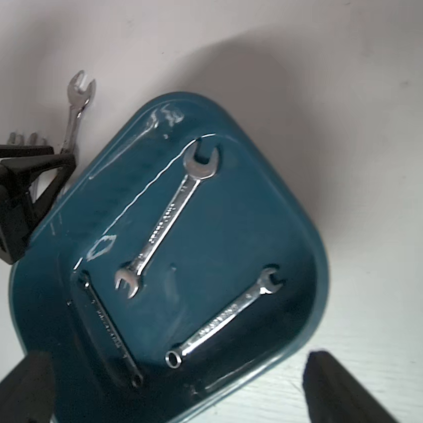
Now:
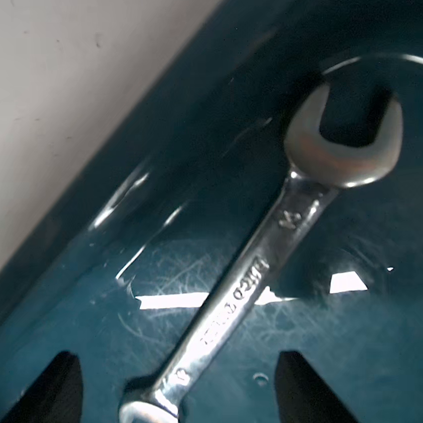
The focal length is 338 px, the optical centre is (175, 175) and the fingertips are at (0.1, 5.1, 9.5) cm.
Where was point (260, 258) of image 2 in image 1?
[172, 204]
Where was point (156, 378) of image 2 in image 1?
[132, 261]
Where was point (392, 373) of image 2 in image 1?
[220, 266]
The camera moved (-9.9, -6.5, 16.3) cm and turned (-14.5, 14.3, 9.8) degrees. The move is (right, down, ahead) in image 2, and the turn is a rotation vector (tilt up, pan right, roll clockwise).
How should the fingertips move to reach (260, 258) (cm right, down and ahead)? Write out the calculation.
Match in image 1: (172, 204)
Lens distortion: small
Without the rotation = (172, 204) rotated by (14.5, -14.3, -9.8) degrees = (83, 125)
Disparity in x = 83 - 260 = -177 px
Pixels from centre = 83 - 175 = -92 px
Depth = (focal length * move right - pixels from centre * move ahead) / disparity = (338 * (-9.9) - (-92) * 16.3) / (-177) = (-3346.2 - (-1499.6)) / (-177) = -1846.6 / (-177) = 10.4 cm
Right of the camera ≈ 2.6 cm
Down from the camera ≈ 2.4 cm
From the fingertips = (right, down, depth) - fingertips = (2.6, 2.4, 10.4) - (0.1, 5.1, 9.5) = (2.5, -2.7, 0.9) cm
Would closing now pinch that exact spot? no
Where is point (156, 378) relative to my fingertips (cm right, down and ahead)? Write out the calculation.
Match in image 1: (132, 261)
Lens distortion: small
Without the rotation = (132, 261) rotated by (14.5, -14.3, -9.8) degrees = (53, 190)
Disparity in y = 190 - 378 = -188 px
Pixels from centre = 190 - 175 = 15 px
Depth = (focal length * move down - pixels from centre * move ahead) / disparity = (338 * (-6.5) - 15 * 16.3) / (-188) = (-2197 - 244.5) / (-188) = -2441.5 / (-188) = 13.0 cm
Right of the camera ≈ -0.7 cm
Down from the camera ≈ 7.3 cm
From the fingertips = (right, down, depth) - fingertips = (-0.7, 7.3, 13.0) - (0.1, 5.1, 9.5) = (-0.8, 2.2, 3.5) cm
Would closing now pinch that exact spot? no
